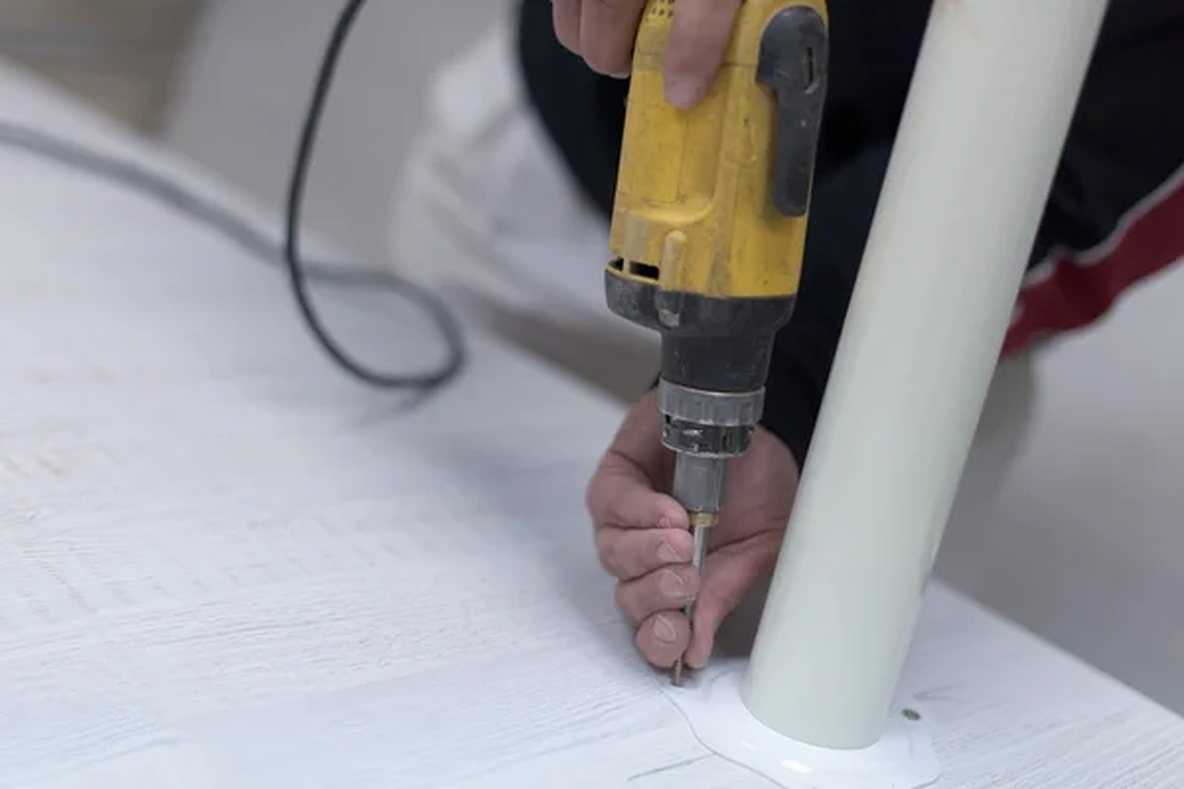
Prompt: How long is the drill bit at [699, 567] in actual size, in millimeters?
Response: 75 millimeters

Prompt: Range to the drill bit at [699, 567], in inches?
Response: 33.3 inches

